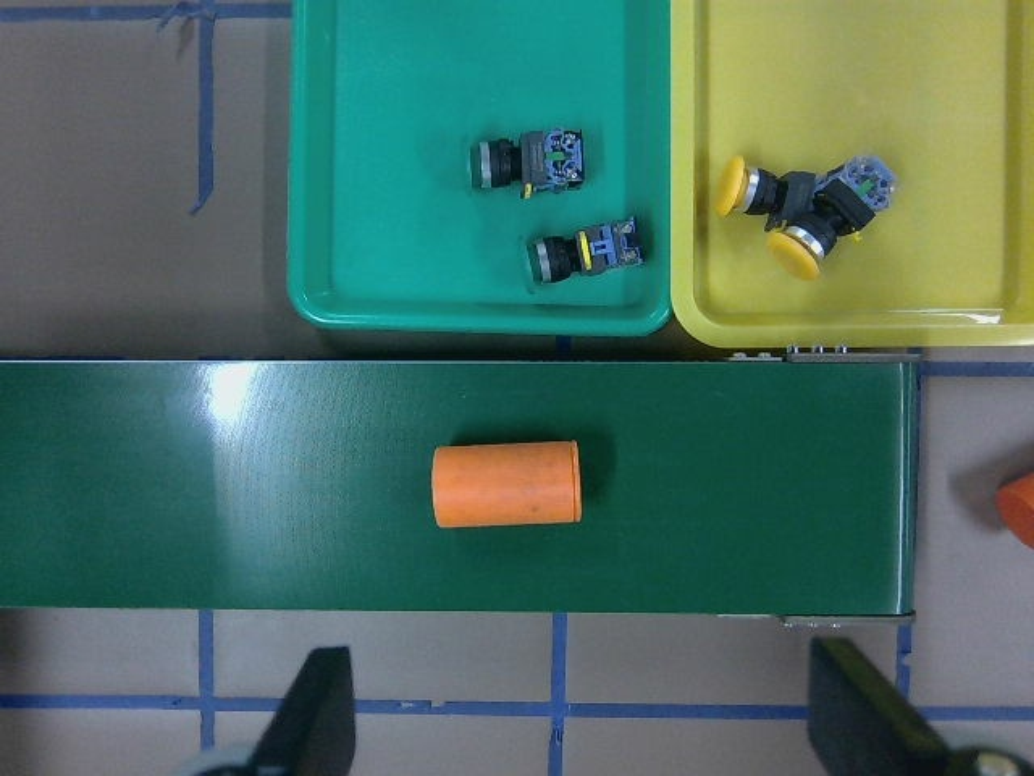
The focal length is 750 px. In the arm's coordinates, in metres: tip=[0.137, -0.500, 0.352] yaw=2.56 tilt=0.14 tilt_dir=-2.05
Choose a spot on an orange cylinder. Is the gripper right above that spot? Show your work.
Orange cylinder: at (525, 484)
Going straight down, the gripper lands at: (551, 504)
Offset right in the image ≈ -0.014 m
Offset up in the image ≈ 0.011 m
Image right, in the arm's axes = (cos(yaw), sin(yaw)) = (cos(2.56), sin(2.56)) = (-0.836, 0.549)
Image up, in the arm's axes = (-sin(yaw), cos(yaw)) = (-0.549, -0.836)
Move = offset right × image right + offset up × image up = -0.014 × (-0.836, 0.549) + 0.011 × (-0.549, -0.836) = (0.006, -0.017) m
New position = tip + move = (0.137, -0.500) + (0.006, -0.017) = (0.143, -0.517) m
Length of the move = √(0.006² + (-0.017)²) = 0.018 m
Lined up (within 0.02 m)? 0.018 < 0.02, so yes
